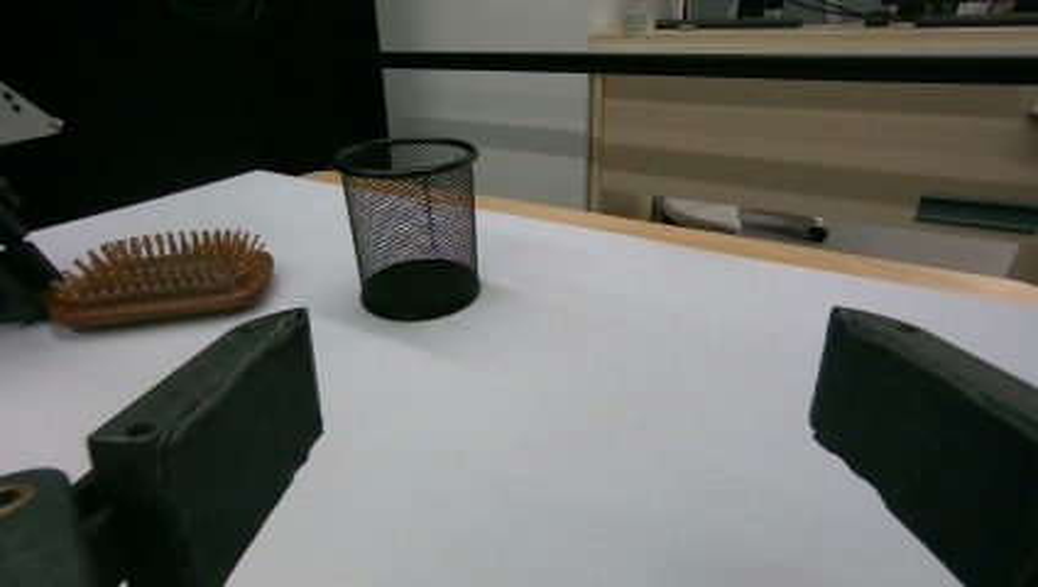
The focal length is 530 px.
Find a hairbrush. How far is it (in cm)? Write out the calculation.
Position in the image: (157, 280)
Opposite edges: (44, 292), (272, 262)
Apparent size = √((272 - 44)² + (292 - 262)²) = 230 px
Physical size ≈ 14.8 cm
Distance from the camera = focal length × physical size / apparent size = 530 × 14.8 / 230 = 34.1 cm
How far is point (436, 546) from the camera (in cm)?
19.3
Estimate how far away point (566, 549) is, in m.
0.19
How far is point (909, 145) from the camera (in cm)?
115.3
